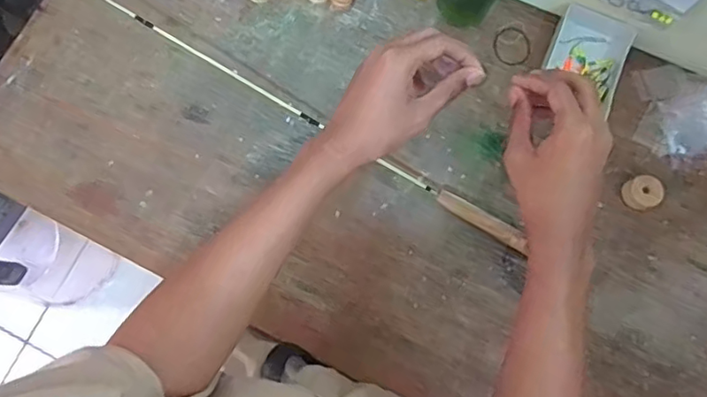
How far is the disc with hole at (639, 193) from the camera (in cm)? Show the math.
Endpoints: (619, 193), (665, 193)
Actual span ≈ 5.1 cm
Span in the image = 665 - 619 = 46 px
Focal length ≈ 570 px
Distance = focal length * actual span / span in the image = 570 * 5.1 / 46 = 63.2 cm
